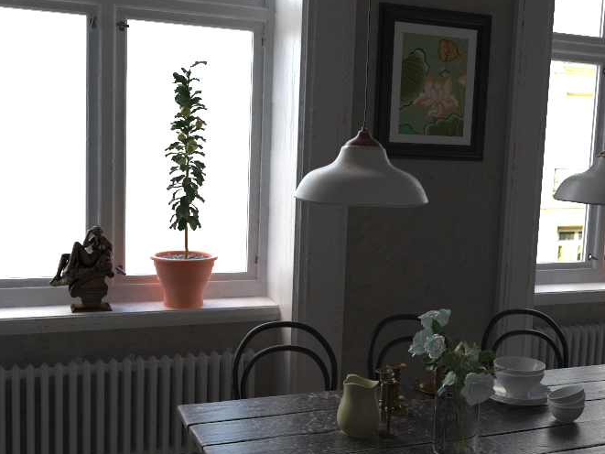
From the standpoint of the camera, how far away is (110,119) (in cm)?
331

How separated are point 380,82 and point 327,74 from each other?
236mm

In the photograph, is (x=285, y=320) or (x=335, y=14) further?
(x=285, y=320)

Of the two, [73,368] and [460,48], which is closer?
[73,368]

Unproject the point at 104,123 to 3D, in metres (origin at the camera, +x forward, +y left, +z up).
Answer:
(3.30, 0.78, 0.41)

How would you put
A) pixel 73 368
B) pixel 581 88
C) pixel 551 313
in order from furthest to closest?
pixel 581 88 > pixel 551 313 > pixel 73 368

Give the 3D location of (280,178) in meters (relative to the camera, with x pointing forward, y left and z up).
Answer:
(3.39, 0.09, 0.20)

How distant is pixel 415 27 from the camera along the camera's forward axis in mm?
3272

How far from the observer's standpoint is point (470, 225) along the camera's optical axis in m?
3.48

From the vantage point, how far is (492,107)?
3.45 m

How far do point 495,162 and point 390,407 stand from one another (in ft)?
4.75

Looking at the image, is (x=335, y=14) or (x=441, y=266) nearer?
(x=335, y=14)

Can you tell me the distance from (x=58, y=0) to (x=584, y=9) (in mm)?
6406

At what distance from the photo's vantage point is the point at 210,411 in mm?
2656

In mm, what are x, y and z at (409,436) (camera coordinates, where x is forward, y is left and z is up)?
(2458, -327, -640)

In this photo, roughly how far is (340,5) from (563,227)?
5950 millimetres

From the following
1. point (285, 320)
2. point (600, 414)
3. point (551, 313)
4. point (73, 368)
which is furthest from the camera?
point (551, 313)

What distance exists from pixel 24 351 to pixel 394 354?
1.46 m

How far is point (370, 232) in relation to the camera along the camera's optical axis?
10.9ft

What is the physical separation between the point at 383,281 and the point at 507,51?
3.70 ft

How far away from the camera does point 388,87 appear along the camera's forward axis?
3.27m

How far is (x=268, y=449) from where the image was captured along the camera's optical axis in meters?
2.34

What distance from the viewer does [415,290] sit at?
11.3ft
